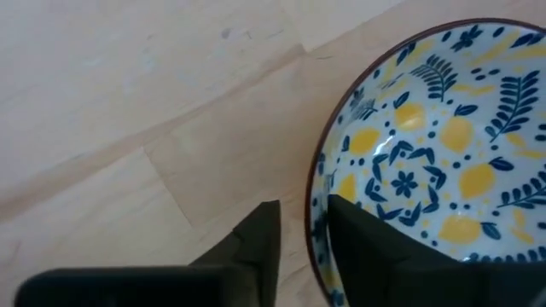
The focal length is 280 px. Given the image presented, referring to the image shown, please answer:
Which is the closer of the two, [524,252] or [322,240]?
[322,240]

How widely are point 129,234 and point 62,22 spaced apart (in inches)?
4.15

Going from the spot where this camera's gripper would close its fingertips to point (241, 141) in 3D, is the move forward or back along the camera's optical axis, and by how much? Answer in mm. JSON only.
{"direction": "forward", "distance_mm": 33}

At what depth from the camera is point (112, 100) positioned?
0.436 ft

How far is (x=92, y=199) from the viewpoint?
13.4 cm

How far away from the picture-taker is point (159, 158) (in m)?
0.14

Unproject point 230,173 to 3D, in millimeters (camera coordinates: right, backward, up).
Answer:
(-23, -143, -9)

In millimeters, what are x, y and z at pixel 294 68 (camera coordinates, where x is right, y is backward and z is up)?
(10, -144, 46)

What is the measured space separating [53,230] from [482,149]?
0.21 metres

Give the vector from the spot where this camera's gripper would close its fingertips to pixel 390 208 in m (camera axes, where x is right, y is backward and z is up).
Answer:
(0.045, -0.023, -0.006)

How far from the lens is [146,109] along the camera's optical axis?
0.14 m

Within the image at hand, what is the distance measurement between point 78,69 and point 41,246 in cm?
8.7

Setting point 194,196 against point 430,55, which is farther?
point 194,196

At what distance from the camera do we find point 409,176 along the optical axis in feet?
0.44

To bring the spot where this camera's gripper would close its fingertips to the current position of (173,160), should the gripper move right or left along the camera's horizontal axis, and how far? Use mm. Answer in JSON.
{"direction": "left", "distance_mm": 61}

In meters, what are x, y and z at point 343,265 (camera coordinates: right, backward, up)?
(0.021, -0.086, -0.034)

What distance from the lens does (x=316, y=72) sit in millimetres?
146

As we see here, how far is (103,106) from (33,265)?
8.4 centimetres

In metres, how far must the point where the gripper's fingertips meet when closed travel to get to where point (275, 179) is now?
0.04

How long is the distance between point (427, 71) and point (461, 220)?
77 millimetres

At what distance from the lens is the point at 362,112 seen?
0.12 metres

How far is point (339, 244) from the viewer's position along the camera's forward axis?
88 millimetres

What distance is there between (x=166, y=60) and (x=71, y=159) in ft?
0.22

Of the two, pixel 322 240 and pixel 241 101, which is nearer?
pixel 322 240

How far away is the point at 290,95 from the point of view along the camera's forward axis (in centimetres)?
14.5
